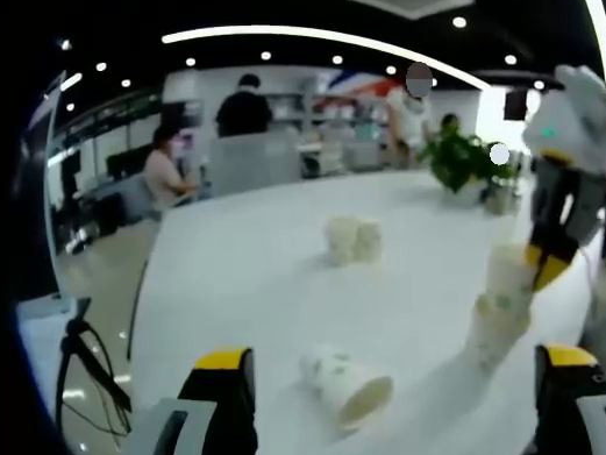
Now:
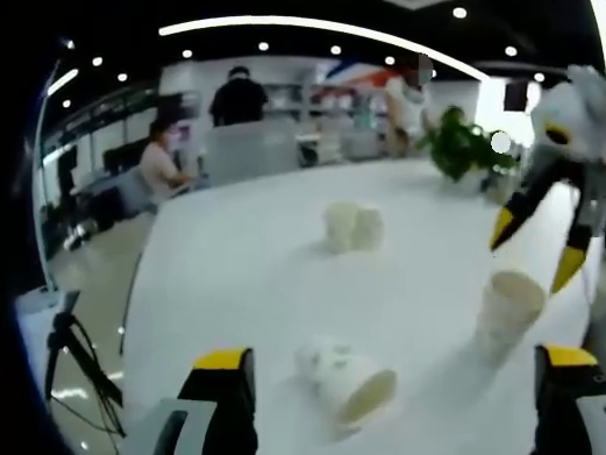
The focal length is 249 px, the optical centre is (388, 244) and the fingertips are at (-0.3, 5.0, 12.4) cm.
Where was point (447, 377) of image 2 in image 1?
[441, 384]
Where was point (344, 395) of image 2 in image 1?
[343, 399]
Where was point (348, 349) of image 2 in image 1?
[347, 357]
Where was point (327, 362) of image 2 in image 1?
[327, 369]
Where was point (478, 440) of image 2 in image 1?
[470, 444]
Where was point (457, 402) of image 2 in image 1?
[451, 408]
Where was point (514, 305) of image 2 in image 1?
[507, 315]
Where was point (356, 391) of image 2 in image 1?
[353, 396]
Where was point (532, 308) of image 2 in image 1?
[523, 319]
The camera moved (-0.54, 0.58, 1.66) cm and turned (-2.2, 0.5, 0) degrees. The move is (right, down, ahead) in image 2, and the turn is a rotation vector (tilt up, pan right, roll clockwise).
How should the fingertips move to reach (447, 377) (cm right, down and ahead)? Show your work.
Same point in image 1: (441, 384)
Lens distortion: too large to triangulate
Depth ~ 25.3 cm
Right of the camera ~ 6.8 cm
Down from the camera ~ 15.4 cm
From the fingertips = (right, down, depth) - fingertips = (6.8, 15.4, 25.3) - (-0.3, 5.0, 12.4) = (7.1, 10.4, 12.9) cm
If I closed now, would that point be between the fingertips? no
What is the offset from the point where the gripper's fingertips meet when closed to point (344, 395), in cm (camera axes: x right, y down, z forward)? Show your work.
Same point in image 1: (343, 399)
Lens distortion: too large to triangulate
Depth ~ 17.1 cm
Right of the camera ~ -3.5 cm
Down from the camera ~ 12.0 cm
From the fingertips = (right, down, depth) - fingertips = (-3.5, 12.0, 17.1) - (-0.3, 5.0, 12.4) = (-3.2, 7.0, 4.7) cm
If I closed now, would that point be between the fingertips? no
